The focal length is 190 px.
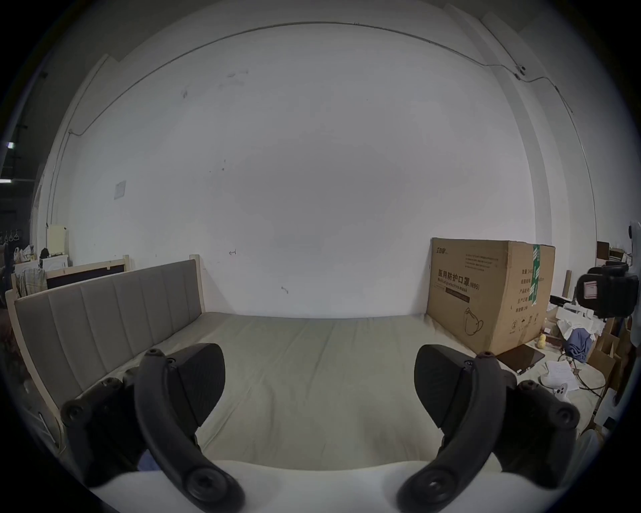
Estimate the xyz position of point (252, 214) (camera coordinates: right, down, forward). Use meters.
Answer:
(-0.409, -0.258, 1.080)

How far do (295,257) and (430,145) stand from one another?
118.5 centimetres

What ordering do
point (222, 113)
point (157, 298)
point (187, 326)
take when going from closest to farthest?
point (157, 298)
point (187, 326)
point (222, 113)

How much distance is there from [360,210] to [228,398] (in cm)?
108.4

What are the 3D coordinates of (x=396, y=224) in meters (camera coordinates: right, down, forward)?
(0.455, -0.200, 1.081)

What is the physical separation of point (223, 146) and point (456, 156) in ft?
5.34

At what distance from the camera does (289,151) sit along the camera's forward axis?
1.04 meters

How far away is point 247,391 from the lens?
473 millimetres

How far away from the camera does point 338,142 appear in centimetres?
103.3

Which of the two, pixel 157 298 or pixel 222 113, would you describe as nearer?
pixel 157 298

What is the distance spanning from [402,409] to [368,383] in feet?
0.51

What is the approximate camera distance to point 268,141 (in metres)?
1.03

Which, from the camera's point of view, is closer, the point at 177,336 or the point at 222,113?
the point at 177,336

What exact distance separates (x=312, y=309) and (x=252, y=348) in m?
0.48

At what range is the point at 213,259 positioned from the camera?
3.629 feet

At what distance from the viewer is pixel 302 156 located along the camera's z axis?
1043 mm

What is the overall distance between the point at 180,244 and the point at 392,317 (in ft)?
4.91

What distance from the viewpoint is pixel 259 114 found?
100.7cm

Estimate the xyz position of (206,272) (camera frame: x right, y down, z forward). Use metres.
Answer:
(-0.760, 0.102, 1.114)

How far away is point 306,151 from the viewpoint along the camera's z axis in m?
1.04

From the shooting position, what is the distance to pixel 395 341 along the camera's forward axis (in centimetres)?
79.3

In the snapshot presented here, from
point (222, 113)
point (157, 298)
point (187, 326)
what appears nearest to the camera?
point (157, 298)

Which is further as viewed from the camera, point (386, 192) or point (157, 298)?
point (386, 192)
